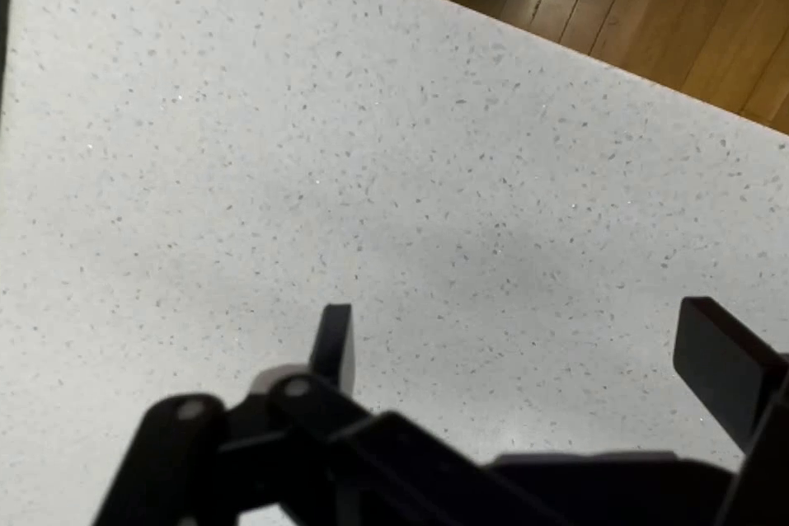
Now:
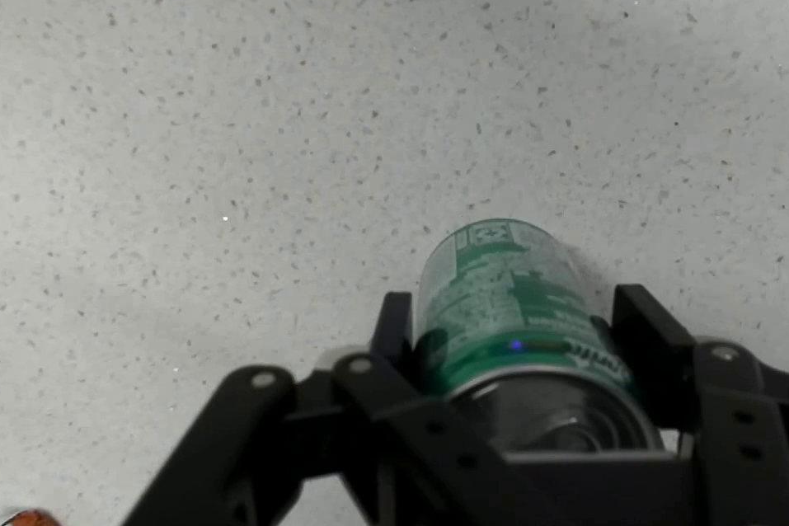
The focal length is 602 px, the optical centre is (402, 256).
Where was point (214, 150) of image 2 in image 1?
hidden
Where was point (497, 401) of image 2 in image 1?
out of view
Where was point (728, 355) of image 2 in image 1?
on the gripper
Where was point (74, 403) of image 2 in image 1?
out of view
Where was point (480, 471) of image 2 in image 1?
on the gripper
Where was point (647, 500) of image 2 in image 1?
on the gripper
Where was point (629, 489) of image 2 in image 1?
on the gripper
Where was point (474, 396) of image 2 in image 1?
out of view
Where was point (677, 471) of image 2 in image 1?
on the gripper
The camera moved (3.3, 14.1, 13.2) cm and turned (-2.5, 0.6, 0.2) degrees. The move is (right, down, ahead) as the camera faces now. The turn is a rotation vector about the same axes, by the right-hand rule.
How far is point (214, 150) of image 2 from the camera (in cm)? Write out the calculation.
Match in image 1: hidden, so can't triangulate
Depth: about 23.9 cm
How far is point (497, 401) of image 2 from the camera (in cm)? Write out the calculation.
Match in image 1: out of view, so can't triangulate
Depth: about 12.5 cm
